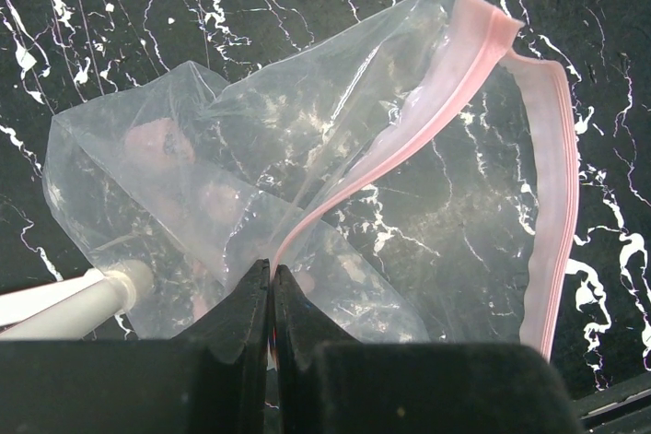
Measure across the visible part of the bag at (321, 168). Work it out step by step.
True size ≈ 41.0 cm
Opposite edges: (47, 156), (578, 181)
Apparent size = √((578 - 47)² + (181 - 156)²) = 532 px
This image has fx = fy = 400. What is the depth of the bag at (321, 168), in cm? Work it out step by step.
Depth = focal length · true size / apparent size = 400 · 41.0 / 532 = 30.8 cm
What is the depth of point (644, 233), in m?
0.29
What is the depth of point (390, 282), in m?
0.32
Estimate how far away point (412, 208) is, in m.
0.30
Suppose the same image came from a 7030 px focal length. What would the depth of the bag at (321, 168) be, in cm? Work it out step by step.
Depth = focal length · true size / apparent size = 7030 · 41.0 / 532 = 541.8 cm
